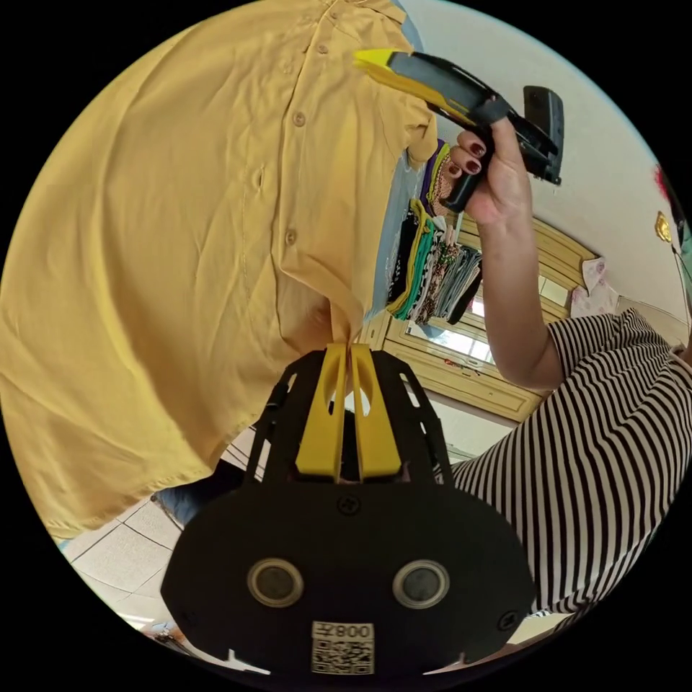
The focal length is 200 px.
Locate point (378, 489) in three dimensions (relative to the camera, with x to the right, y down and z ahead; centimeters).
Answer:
(0.9, 3.9, 5.0)

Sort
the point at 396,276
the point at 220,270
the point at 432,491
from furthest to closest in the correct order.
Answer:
the point at 396,276
the point at 220,270
the point at 432,491

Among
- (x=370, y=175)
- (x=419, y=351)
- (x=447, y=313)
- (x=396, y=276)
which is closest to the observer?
(x=370, y=175)

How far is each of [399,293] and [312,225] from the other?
436mm

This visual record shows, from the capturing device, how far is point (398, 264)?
0.516m

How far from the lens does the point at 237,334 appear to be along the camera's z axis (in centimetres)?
12.3

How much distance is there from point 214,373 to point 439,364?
65.29 inches

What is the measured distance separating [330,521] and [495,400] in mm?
1933

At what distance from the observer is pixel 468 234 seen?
3.647 ft

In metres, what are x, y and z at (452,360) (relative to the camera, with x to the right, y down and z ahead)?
(0.831, 0.057, 1.488)

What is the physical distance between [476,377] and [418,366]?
0.495 meters

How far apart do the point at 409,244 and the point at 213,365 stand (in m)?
0.538

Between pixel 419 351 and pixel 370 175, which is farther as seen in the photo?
pixel 419 351

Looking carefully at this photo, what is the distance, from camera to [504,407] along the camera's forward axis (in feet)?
4.714

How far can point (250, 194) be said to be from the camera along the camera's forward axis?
0.090m

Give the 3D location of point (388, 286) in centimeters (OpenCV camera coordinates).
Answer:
(10.5, -17.3, 50.6)

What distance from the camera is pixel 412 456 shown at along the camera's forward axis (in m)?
0.064

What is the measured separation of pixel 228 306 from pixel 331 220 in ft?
0.391

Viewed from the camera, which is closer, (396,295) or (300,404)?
(300,404)

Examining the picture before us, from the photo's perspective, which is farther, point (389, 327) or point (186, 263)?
point (389, 327)

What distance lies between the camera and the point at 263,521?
41mm

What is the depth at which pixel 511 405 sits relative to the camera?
1412 millimetres

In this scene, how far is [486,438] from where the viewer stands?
4.964ft
